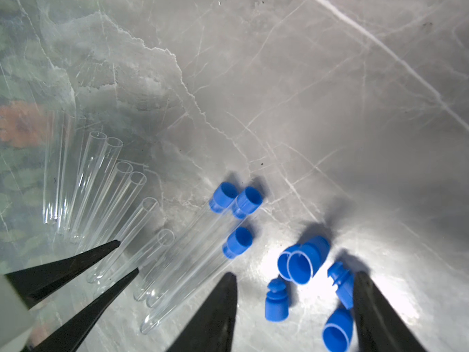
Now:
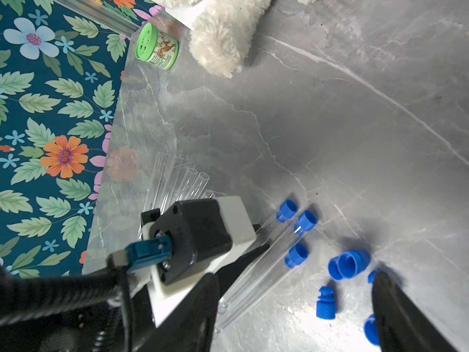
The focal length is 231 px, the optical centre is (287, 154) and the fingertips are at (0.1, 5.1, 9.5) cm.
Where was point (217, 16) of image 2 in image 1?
out of view
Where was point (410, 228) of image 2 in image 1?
[381, 207]
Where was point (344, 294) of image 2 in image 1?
[298, 287]
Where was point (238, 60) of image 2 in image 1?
out of view
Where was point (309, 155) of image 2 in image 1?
[251, 112]
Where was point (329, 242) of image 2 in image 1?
[279, 226]
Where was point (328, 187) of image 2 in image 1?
[276, 156]
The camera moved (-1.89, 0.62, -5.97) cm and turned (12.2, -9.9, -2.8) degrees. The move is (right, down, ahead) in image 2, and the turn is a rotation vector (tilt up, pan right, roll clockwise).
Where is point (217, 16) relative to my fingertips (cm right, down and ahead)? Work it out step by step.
Same point in image 1: out of view, so can't triangulate
Depth ≈ 26.0 cm
Right of the camera ≈ -8.1 cm
Down from the camera ≈ -14.5 cm
From the fingertips = (right, down, depth) - fingertips = (-8.1, -14.5, 26.0) - (0.1, 5.1, 9.5) = (-8.2, -19.6, 16.5) cm
Is that point where the fingertips would close? no
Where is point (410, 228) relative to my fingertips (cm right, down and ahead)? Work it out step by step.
Same point in image 1: (381, 207)
Lens distortion: small
Without the rotation = (381, 207) rotated by (-12.2, 9.9, 2.8) degrees = (438, 277)
Parallax in y = 277 - 228 = 49 px
Pixels from centre = 277 - 154 = 123 px
Depth = (focal length · move down - pixels from centre · move ahead) / parallax = (231 · 0.62 - 123 · (-5.97)) / 49 = (143.22 - (-734.31)) / 49 = 877.53 / 49 = 17.9 cm
Right of the camera ≈ 9.5 cm
Down from the camera ≈ 5.4 cm
From the fingertips = (right, down, depth) - fingertips = (9.5, 5.4, 17.9) - (0.1, 5.1, 9.5) = (9.4, 0.3, 8.4) cm
Is that point where the fingertips would close? no
